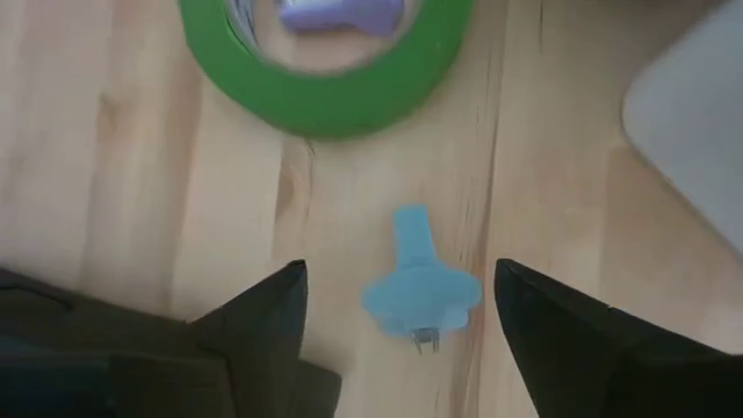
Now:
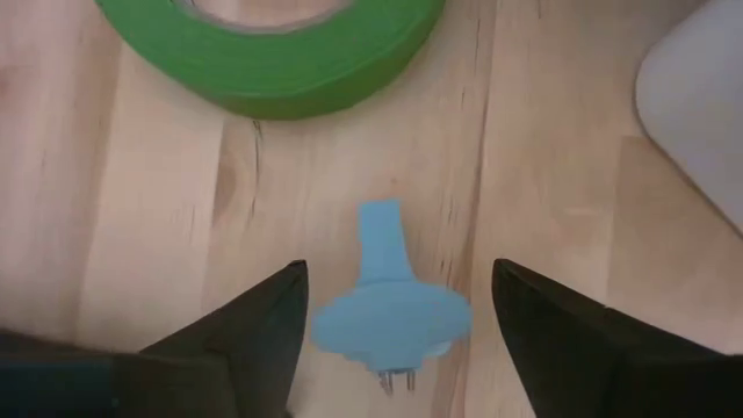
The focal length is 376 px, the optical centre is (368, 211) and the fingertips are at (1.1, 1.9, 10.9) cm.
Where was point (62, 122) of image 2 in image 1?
[157, 141]
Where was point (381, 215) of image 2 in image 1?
[412, 215]
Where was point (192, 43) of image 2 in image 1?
[265, 85]
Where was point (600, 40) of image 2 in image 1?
[593, 68]
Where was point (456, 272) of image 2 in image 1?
[472, 262]
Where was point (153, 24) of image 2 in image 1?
[236, 69]
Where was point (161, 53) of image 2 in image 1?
[242, 91]
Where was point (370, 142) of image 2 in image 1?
[401, 155]
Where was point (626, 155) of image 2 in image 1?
[614, 163]
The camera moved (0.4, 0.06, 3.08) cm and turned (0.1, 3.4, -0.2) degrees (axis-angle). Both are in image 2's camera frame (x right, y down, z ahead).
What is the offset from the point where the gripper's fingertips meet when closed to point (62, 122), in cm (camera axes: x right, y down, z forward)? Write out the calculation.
Match in image 1: (157, 141)
Lens distortion: small
With the camera's turn undone = (157, 141) rotated by (-0.1, -3.4, 0.2) degrees = (127, 138)
Parallax in x = 127 - 62 = 65 px
Pixels from centre = 127 - 368 = -241 px
Depth = (focal length · move right - pixels from centre · move ahead) / parallax = (376 · 0.4 - (-241) · 3.08) / 65 = (150.4 - (-742.28)) / 65 = 892.68 / 65 = 13.7 cm
Right of the camera ≈ -11.3 cm
Down from the camera ≈ -3.3 cm
Offset = (right, down, depth) - fingertips = (-11.3, -3.3, 13.7) - (1.1, 1.9, 10.9) = (-12.4, -5.2, 2.8) cm
Between the fingers? no
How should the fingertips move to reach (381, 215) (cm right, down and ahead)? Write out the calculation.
Match in image 1: (412, 215)
Lens distortion: small
With the camera's turn undone = (412, 215) rotated by (-0.1, -3.4, 0.2) degrees = (389, 216)
Parallax in x = 389 - 381 = 8 px, too small to triangulate
Depth by eye ≈ 10.2 cm
Right of the camera = (x - centre x) · depth / focal length = (381 - 368) · 10.2 / 376 = 0.4 cm
Down from the camera = (y - centre y) · depth / focal length = (215 - 211) · 10.2 / 376 = 0.1 cm
Offset = (right, down, depth) - fingertips = (0.4, 0.1, 10.2) - (1.1, 1.9, 10.9) = (-0.7, -1.8, -0.7) cm
Between the fingers? no
